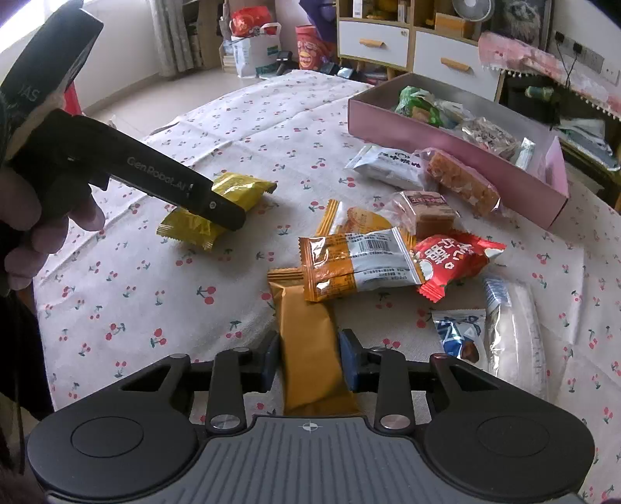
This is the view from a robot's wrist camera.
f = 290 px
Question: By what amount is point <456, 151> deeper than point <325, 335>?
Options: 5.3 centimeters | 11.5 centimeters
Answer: 11.5 centimeters

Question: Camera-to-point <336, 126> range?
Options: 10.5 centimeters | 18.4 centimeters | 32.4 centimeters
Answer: 32.4 centimeters

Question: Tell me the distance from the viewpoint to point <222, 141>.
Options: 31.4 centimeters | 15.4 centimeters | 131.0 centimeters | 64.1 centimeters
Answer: 31.4 centimeters

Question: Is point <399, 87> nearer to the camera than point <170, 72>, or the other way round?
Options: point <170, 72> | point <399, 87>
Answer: point <399, 87>

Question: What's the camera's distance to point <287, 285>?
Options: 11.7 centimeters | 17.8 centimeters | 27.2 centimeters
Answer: 17.8 centimeters

